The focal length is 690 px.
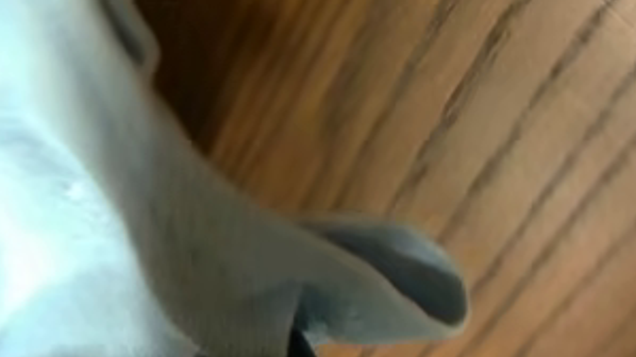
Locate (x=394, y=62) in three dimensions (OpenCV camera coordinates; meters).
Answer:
(0.013, -0.020, 0.121)

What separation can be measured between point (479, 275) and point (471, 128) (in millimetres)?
35

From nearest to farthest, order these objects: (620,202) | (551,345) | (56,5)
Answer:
(56,5), (620,202), (551,345)

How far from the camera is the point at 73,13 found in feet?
0.380

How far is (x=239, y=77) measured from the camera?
0.407ft

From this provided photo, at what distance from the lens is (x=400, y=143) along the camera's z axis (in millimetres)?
130

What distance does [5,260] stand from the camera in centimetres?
15.1

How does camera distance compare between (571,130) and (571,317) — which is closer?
(571,130)

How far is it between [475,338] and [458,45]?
0.228 feet

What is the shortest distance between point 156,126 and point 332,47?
3.6 cm

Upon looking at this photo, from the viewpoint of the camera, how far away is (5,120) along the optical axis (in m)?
0.130

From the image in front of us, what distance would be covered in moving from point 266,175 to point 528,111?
0.050 m

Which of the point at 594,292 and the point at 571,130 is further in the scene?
the point at 594,292

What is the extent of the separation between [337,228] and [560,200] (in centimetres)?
4.2

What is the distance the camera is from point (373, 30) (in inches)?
4.64

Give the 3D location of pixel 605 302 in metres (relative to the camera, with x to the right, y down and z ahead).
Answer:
(0.058, 0.025, 0.149)

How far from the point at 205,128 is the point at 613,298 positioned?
0.090 metres

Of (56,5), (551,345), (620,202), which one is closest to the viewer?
(56,5)

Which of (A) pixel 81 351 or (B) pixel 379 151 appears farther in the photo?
(A) pixel 81 351

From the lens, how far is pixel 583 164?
5.15 inches

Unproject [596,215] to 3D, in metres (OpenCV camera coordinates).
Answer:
(0.052, 0.007, 0.137)

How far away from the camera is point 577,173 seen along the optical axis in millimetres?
132

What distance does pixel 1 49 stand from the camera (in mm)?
121
